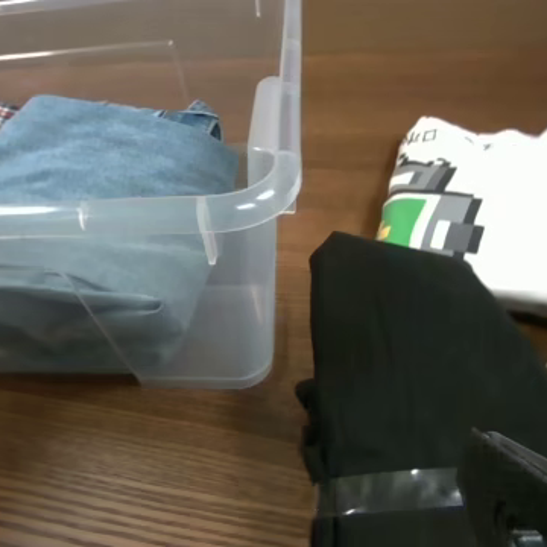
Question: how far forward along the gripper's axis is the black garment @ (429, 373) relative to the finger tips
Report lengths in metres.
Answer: 0.086

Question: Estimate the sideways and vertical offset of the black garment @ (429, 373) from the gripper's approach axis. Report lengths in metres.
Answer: right 0.075 / down 0.044

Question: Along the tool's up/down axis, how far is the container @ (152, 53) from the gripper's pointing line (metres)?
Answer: up 0.066

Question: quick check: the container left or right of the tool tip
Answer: left

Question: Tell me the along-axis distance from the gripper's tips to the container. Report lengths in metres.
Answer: 0.369

